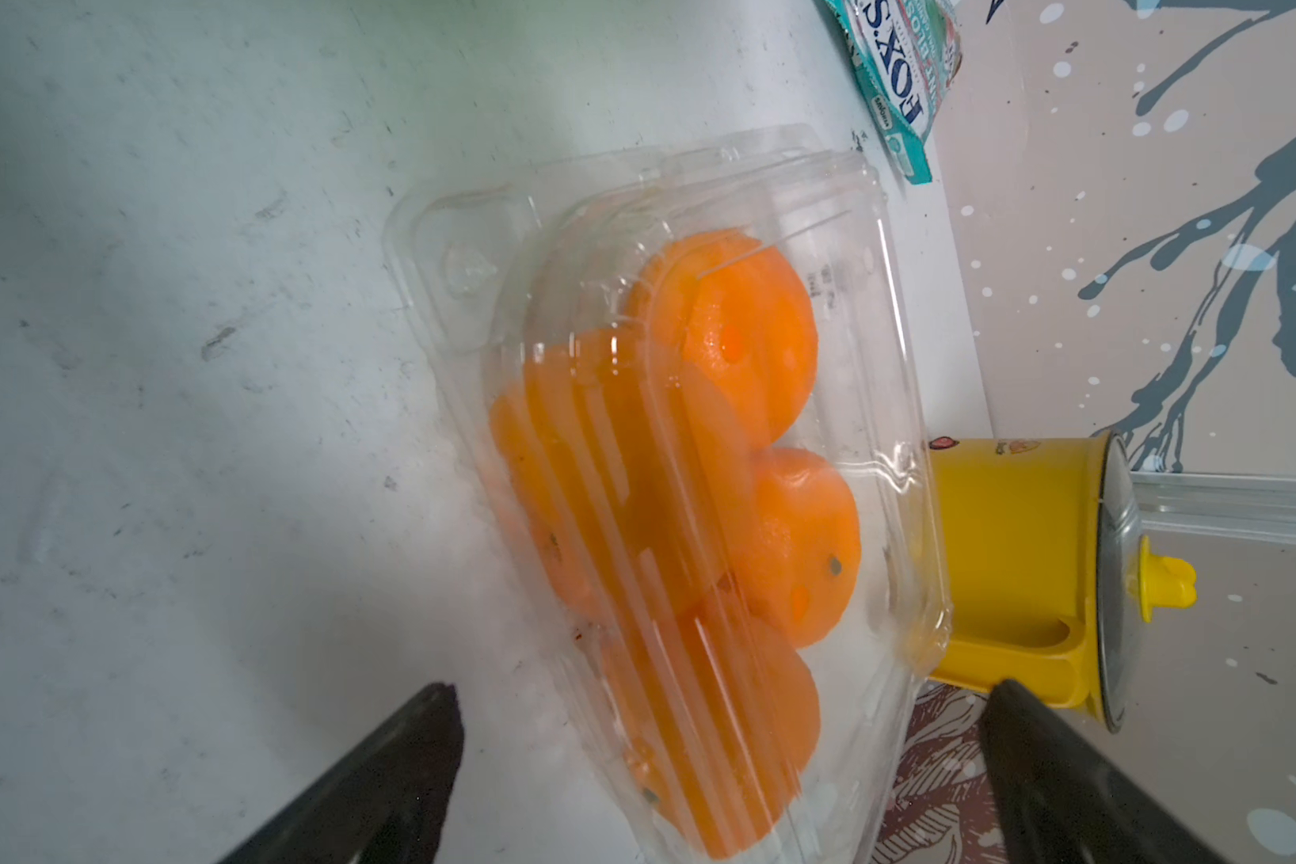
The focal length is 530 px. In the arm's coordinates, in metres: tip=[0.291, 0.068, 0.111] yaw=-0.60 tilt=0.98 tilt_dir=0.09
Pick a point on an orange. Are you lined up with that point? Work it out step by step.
Orange: pixel (798, 554)
Where the gripper would land if lowered straight down: (477, 603)
Gap right in the image ≈ 0.078 m
Gap up in the image ≈ 0.012 m
Image right, in the arm's axes = (cos(yaw), sin(yaw)) = (cos(-0.60), sin(-0.60)) = (0.825, -0.565)
Image up, in the arm's axes = (-sin(yaw), cos(yaw)) = (0.565, 0.825)
Move = gap right × image right + gap up × image up = 0.078 × (0.825, -0.565) + 0.012 × (0.565, 0.825) = (0.071, -0.034) m
Target = tip + move = (0.291, 0.068) + (0.071, -0.034) = (0.362, 0.034) m
Distance to move = √(0.071² + (-0.034)²) = 0.079 m
Lined up (within 0.02 m)? 0.079 ≥ 0.02, so no
